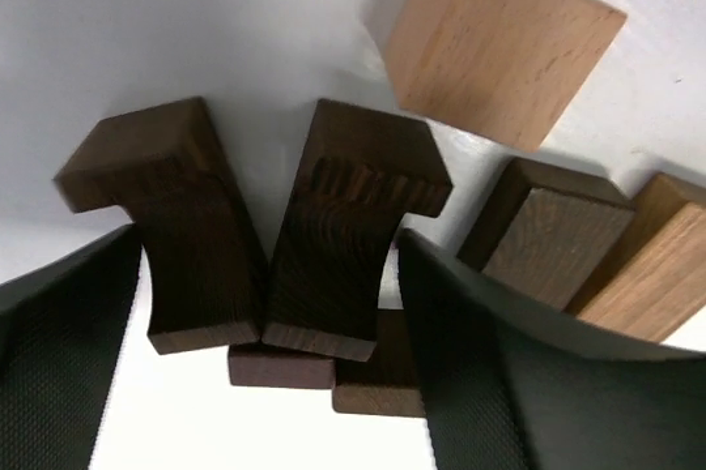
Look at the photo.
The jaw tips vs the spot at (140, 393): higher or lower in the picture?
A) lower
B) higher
B) higher
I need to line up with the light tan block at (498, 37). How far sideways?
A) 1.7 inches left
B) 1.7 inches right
B) 1.7 inches right
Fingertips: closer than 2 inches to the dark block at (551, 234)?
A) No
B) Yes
A) No
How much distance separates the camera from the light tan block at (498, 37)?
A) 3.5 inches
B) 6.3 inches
A) 3.5 inches
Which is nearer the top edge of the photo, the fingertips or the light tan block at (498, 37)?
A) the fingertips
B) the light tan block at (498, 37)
B) the light tan block at (498, 37)
